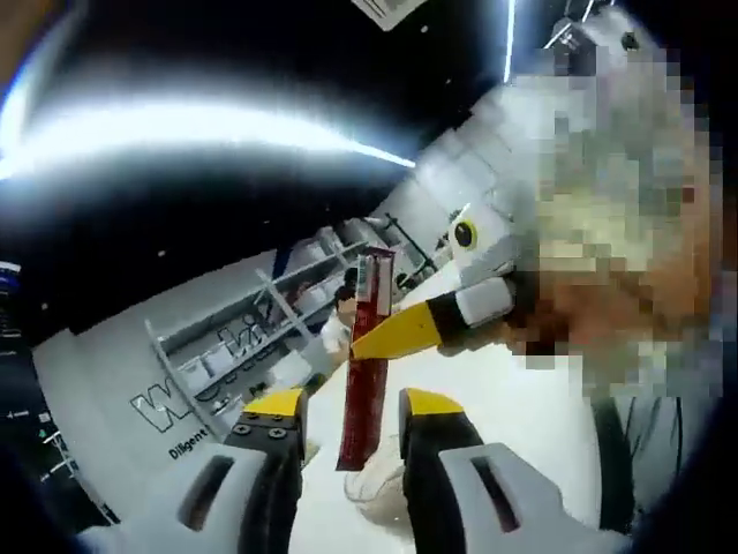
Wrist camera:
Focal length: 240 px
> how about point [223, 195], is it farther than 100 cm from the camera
yes
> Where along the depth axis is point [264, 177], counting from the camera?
233.5 cm
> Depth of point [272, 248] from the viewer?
378.4 cm
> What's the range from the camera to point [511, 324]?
15.3 cm
